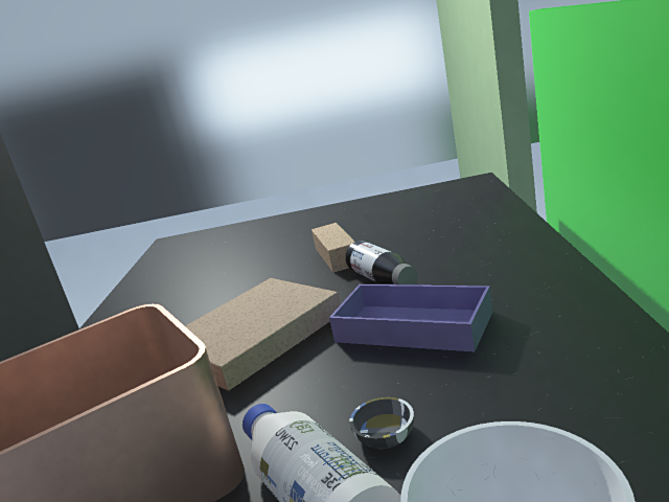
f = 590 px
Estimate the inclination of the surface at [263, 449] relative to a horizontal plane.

about 47°

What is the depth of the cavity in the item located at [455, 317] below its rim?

about 28 mm

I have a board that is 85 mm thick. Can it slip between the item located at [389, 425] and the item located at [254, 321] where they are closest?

yes

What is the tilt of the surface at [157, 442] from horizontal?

about 90°

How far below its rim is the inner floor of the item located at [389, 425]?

about 13 mm

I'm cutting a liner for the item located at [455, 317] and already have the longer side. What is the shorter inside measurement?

about 76 mm

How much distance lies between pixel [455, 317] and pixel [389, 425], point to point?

about 187 mm

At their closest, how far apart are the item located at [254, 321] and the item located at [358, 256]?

about 64 mm

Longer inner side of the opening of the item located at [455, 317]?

about 150 mm

